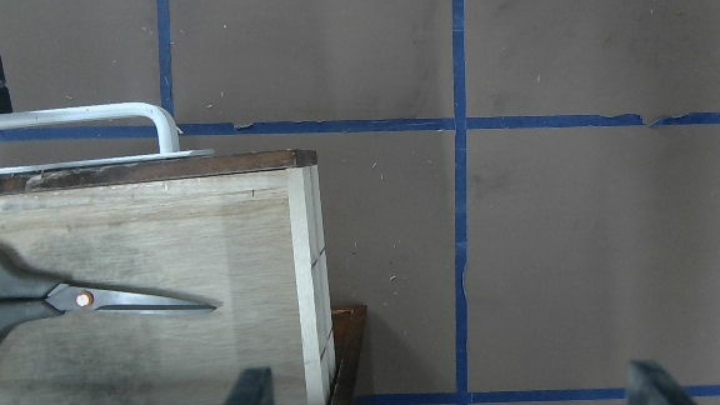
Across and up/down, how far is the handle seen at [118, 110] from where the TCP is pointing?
left by 0.175 meters, up by 0.073 meters

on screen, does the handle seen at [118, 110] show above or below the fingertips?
above

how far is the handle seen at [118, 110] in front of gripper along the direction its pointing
0.176 meters

